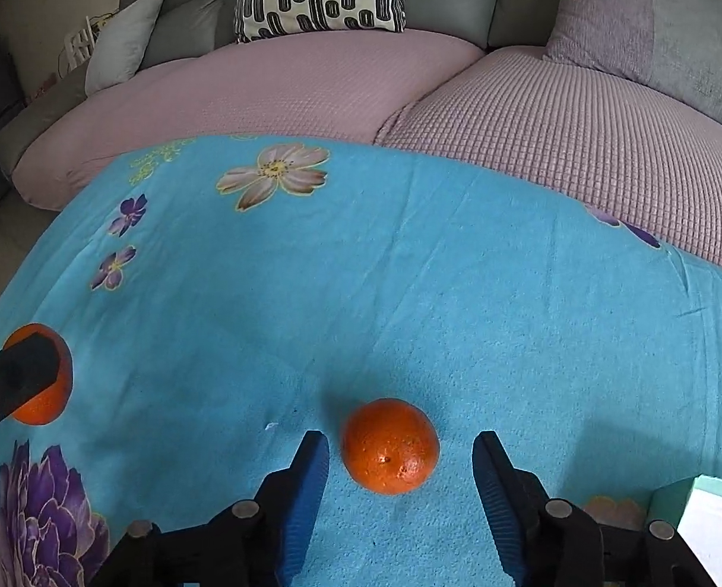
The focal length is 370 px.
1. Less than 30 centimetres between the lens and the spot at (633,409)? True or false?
true
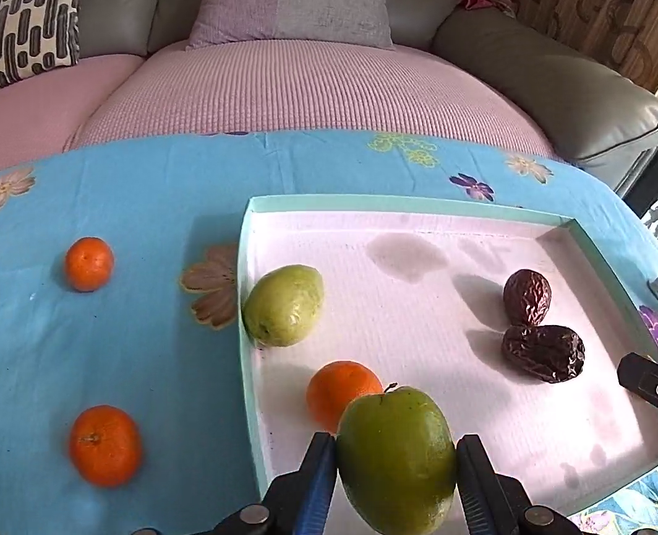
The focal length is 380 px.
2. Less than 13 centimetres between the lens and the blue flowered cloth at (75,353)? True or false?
false
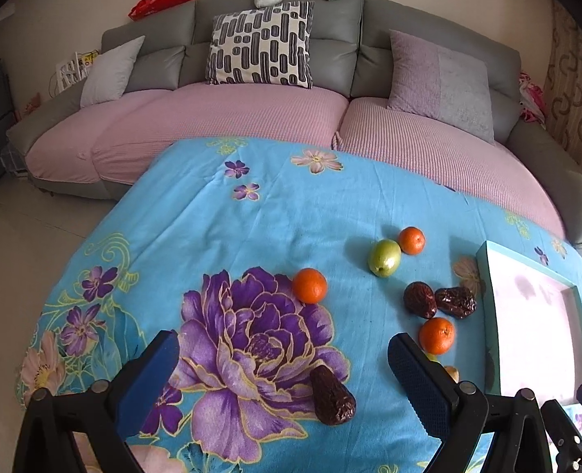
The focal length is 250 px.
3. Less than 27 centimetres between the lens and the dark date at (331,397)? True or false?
true
